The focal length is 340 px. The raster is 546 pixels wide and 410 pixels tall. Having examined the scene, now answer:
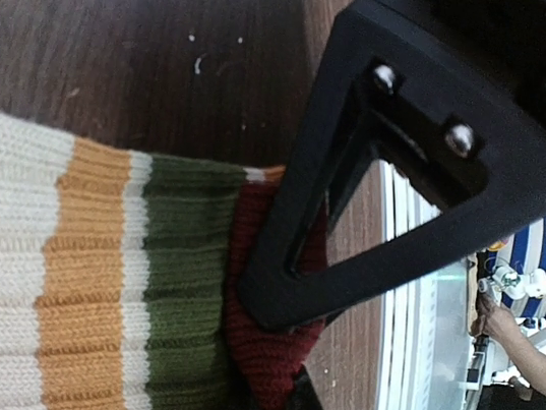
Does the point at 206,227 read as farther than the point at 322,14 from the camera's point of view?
No

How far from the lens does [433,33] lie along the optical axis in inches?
2.36

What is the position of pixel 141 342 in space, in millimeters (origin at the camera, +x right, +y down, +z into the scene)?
(-27, 29, 65)

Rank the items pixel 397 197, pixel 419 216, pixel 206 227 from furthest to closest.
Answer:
pixel 419 216 > pixel 397 197 > pixel 206 227

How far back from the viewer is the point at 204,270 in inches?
3.13

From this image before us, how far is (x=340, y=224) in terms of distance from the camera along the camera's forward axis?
14.6cm

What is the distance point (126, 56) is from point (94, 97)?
0.56 inches

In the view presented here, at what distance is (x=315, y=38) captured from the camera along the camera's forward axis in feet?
0.472

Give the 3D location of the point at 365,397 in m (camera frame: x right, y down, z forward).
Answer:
(0.051, 0.106, 0.164)

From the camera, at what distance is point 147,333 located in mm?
66

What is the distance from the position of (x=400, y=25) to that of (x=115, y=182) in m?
0.067

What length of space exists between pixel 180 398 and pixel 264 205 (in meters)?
0.053

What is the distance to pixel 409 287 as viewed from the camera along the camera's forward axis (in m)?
0.224

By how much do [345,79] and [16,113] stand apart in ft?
0.224

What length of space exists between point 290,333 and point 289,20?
11.7 centimetres

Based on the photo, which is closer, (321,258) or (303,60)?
(321,258)

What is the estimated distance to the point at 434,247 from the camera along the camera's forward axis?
0.061m

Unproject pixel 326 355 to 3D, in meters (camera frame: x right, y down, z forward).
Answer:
(0.023, 0.063, 0.132)

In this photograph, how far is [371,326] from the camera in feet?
0.559

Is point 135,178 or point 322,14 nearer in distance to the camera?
point 135,178

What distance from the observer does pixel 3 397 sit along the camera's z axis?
0.135ft

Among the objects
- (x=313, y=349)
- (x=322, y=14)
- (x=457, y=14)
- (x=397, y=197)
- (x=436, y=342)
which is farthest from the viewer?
(x=436, y=342)

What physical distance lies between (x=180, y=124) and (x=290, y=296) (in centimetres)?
5.0
